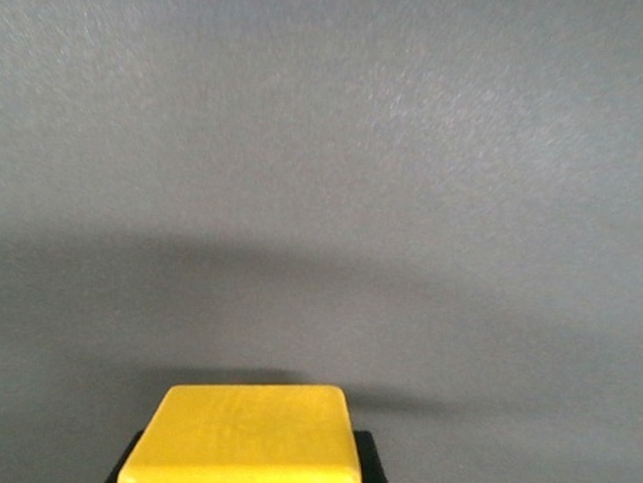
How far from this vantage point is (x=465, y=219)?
0.611 ft

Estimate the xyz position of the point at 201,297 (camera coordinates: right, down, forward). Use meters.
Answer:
(-0.040, 0.018, 0.182)

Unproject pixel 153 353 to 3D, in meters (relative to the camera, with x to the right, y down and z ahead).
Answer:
(-0.056, 0.038, 0.183)

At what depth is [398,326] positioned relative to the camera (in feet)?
0.619

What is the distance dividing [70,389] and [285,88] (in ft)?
0.404

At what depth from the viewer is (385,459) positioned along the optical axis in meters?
0.194

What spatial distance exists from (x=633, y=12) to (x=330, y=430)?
15.8 centimetres

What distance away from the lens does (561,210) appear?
0.189 meters

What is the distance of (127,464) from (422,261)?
0.113 meters

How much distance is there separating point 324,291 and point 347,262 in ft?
0.040

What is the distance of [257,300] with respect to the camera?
184 millimetres

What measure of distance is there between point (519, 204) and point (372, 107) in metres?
0.057

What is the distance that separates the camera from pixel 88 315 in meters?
0.180

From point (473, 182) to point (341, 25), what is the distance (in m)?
0.065

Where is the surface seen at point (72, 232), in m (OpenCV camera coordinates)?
(-0.081, -0.003, 0.177)

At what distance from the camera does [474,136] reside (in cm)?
18.4

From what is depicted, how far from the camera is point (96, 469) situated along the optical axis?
18.6 cm

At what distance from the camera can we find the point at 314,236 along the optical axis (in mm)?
183
